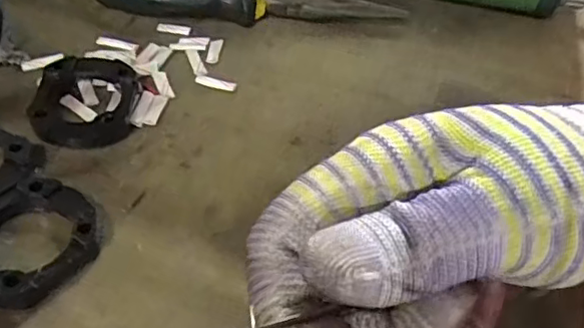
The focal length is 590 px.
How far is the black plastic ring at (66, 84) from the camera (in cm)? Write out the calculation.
Edges: (29, 104), (135, 104)
Real span ≈ 5.4 cm
Apparent span = 135 - 29 = 106 px
Depth = focal length * real span / apparent span = 590 * 5.4 / 106 = 30.1 cm
